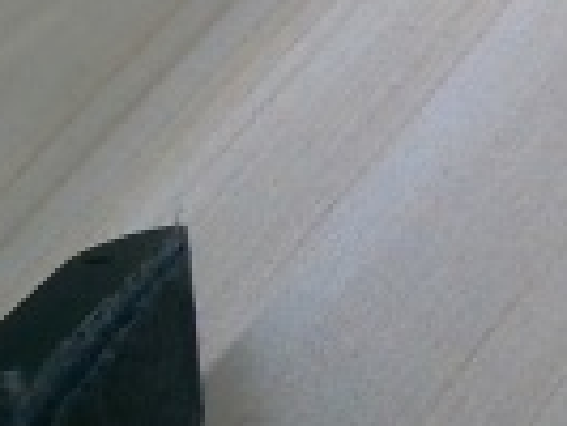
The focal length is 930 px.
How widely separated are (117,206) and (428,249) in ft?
0.13

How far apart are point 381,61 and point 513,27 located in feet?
0.06

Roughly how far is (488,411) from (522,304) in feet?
0.04

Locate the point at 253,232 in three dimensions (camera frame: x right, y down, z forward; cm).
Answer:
(-0.3, 0.2, 11.8)

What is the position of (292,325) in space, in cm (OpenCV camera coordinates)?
(0.1, 1.3, 11.1)

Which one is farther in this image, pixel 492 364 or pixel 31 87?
pixel 31 87

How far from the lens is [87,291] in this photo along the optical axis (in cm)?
7.9

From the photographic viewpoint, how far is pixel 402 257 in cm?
11.3

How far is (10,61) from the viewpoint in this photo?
0.449 feet

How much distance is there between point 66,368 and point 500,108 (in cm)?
7.2

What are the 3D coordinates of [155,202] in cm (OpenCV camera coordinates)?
(-1.5, -0.1, 12.2)

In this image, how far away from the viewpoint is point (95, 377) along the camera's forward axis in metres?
0.07

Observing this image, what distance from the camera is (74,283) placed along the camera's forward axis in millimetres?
81

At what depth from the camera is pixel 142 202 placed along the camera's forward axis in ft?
0.40

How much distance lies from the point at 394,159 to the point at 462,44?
0.02m

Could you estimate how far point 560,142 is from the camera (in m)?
0.12

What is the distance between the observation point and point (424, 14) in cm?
13.0

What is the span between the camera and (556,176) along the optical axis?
11.4 cm

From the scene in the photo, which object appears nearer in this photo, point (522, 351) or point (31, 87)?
point (522, 351)

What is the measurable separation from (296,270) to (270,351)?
0.01 metres
